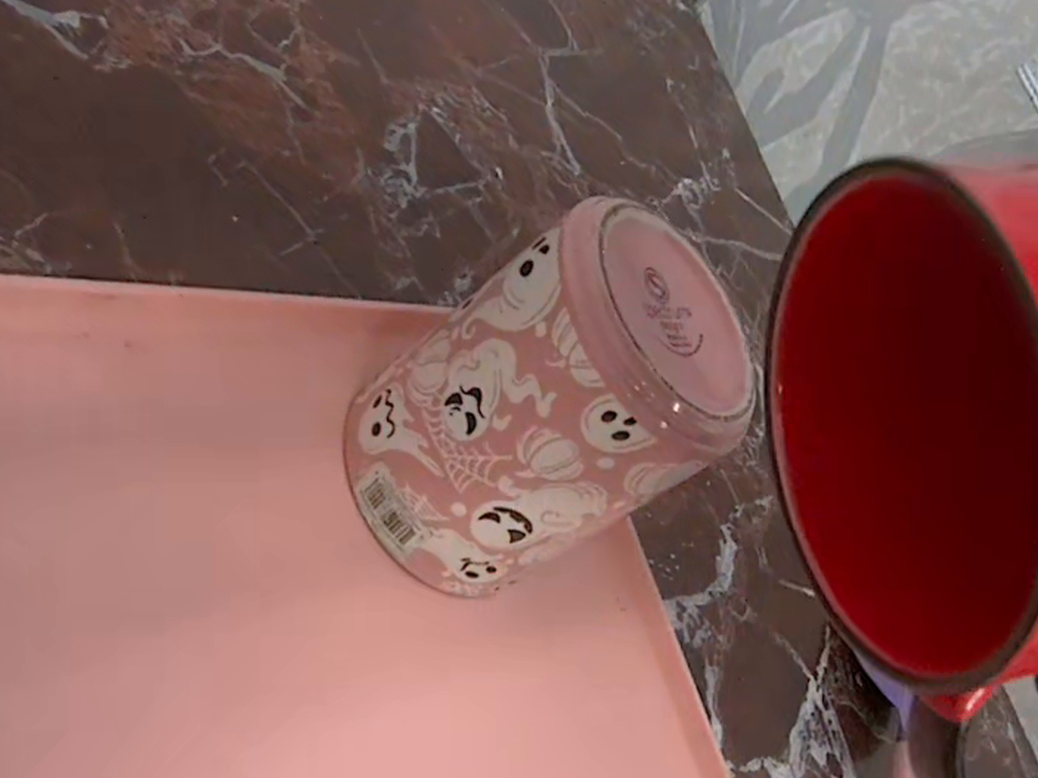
the upside-down ghost-patterned mug, width
(1) 8 cm
(2) 12 cm
(1)
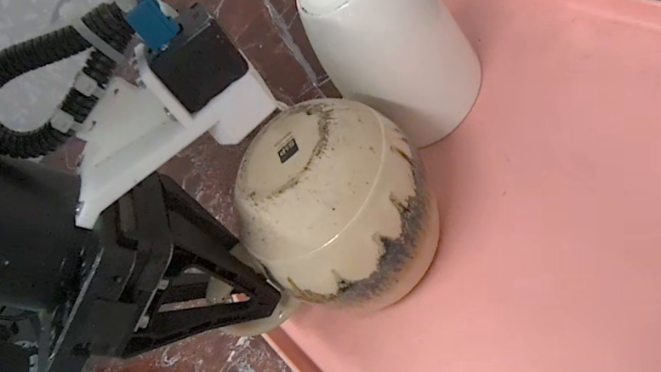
the beige mug at (333, 199), width
(1) 36 cm
(2) 19 cm
(3) 71 cm
(4) 10 cm
(4)
